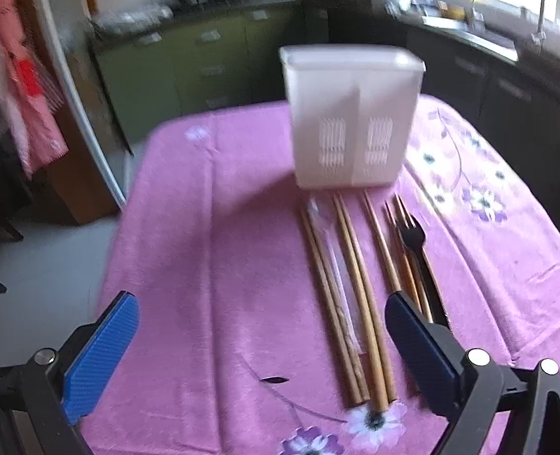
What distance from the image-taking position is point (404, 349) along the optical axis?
3.79 inches

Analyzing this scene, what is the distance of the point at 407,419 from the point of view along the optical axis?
0.184m

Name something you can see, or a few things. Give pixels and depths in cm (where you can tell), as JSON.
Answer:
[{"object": "purple floral tablecloth", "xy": [216, 282], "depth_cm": 28.3}, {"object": "red apron", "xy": [19, 89]}, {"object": "clear spoon", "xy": [332, 253]}, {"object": "white slotted utensil holder", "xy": [351, 118], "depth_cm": 28.4}, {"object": "sink", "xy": [498, 41]}, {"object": "black fork", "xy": [412, 234], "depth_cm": 28.7}]

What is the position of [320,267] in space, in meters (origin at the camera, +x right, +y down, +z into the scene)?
(0.040, 0.039, 0.285)

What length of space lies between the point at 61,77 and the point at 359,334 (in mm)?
1228

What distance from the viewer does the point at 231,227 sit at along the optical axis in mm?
328

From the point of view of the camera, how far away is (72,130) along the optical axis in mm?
948

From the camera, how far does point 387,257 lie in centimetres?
28.5

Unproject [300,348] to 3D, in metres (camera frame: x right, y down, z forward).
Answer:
(0.018, 0.102, 0.235)

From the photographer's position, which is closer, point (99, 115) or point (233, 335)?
point (233, 335)

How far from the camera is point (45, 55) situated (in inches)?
27.55

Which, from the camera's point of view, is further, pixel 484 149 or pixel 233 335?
pixel 484 149

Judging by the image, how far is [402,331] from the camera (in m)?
0.101

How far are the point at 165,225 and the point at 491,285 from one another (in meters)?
0.377

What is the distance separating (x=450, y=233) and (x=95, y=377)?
344 mm

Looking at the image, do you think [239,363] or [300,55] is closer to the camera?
[239,363]

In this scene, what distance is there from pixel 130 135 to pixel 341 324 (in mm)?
1863

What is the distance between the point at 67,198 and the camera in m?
1.180
